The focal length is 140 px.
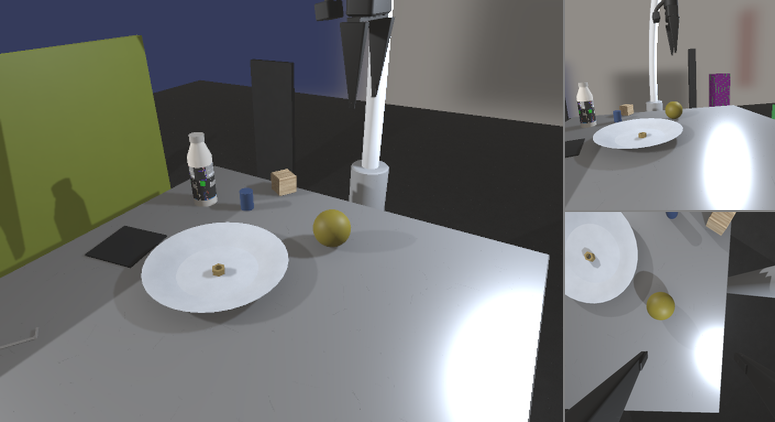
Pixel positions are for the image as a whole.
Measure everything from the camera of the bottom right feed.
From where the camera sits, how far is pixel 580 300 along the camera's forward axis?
1.158 ft

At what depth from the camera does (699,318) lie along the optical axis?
0.361 metres

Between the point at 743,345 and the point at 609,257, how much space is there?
4.539ft

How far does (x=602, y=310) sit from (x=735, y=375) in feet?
4.830

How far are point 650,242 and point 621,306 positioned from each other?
0.174 meters

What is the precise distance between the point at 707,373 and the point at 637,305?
27.2cm

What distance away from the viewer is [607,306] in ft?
1.231

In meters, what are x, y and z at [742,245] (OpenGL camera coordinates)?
(0.619, 0.615, -1.158)

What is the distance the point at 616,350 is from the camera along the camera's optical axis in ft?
1.310

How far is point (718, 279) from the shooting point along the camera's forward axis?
0.337 meters

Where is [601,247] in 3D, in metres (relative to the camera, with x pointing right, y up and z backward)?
(-0.164, 0.166, -0.343)

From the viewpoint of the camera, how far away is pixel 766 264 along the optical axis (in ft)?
3.843

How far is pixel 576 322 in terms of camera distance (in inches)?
15.43

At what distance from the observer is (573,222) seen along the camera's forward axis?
13.14 inches

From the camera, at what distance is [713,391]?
1.316 ft

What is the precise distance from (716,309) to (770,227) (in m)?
1.270

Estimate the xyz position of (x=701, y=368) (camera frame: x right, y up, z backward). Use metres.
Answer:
(0.089, -0.145, -0.389)
